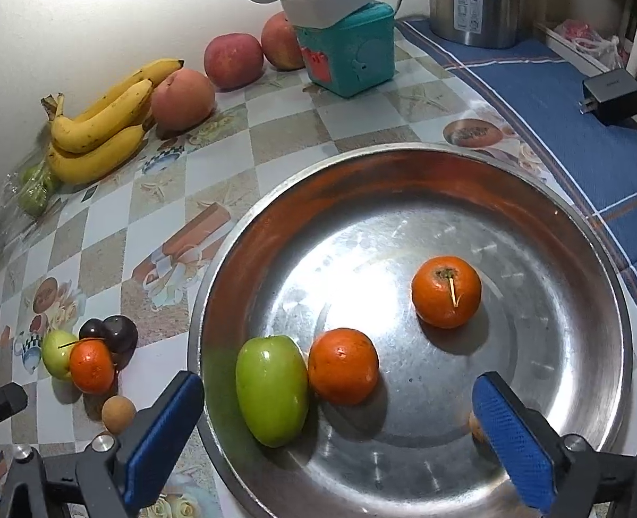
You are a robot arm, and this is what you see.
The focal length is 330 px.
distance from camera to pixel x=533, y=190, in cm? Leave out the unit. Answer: 16.0
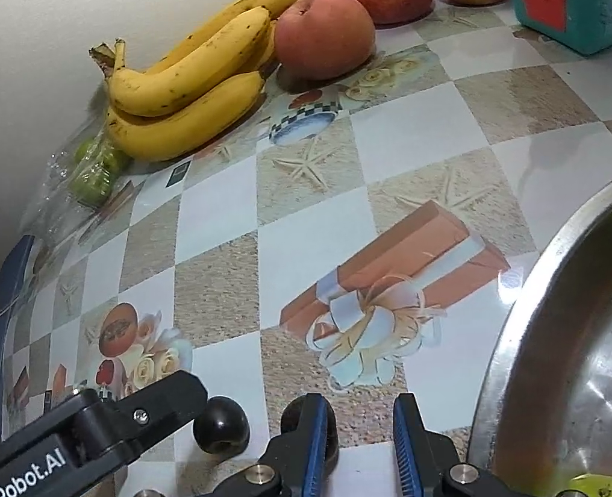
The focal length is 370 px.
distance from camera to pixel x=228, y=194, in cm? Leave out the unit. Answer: 23.8
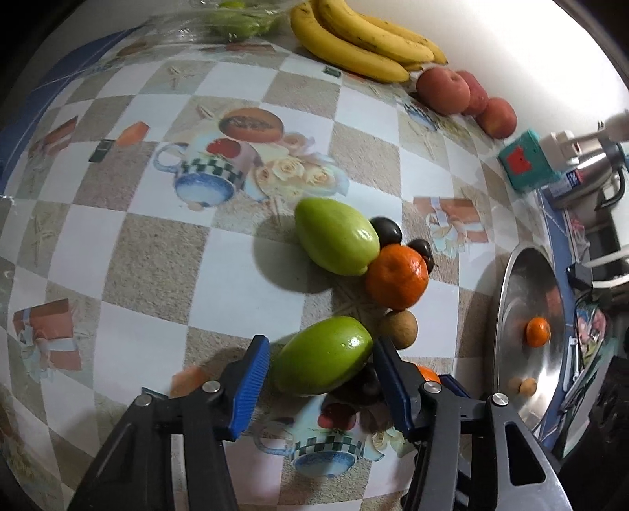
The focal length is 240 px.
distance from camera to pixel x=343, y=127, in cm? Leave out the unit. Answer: 18.1
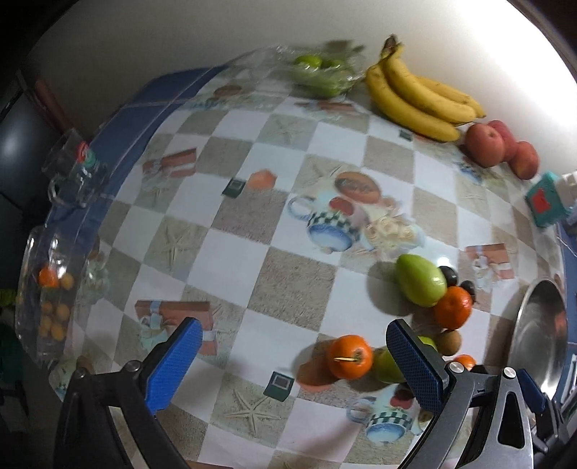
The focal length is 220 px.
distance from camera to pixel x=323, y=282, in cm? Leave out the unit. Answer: 19.5
